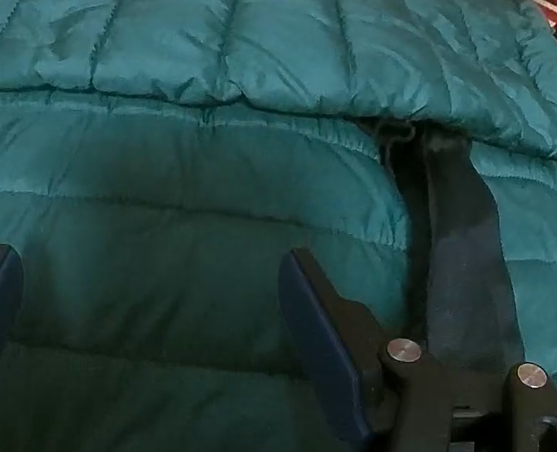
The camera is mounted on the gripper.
How far is the green puffer jacket @ 156,193 from me, looking through this camera, in inches? Roughly is fine. Just the number. 6
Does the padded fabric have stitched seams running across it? Yes, stitched seams divide the fabric into padded sections.
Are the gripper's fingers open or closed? The gripper's fingers are open, with a wide gap between them.
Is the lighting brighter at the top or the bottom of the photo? The top is brighter, while the bottom is dim and shadowy.
Please tell me the depth of the point at 407,117 as seen from the camera. (Unit: inches) Roughly is fine. Just the number. 7
Could you figure out which of the point at 8,252 and the point at 204,422 is farther away? point at 204,422
Give me the range from the camera to the point at 125,118. (Unit: inches) Roughly is fine. Just the number. 7
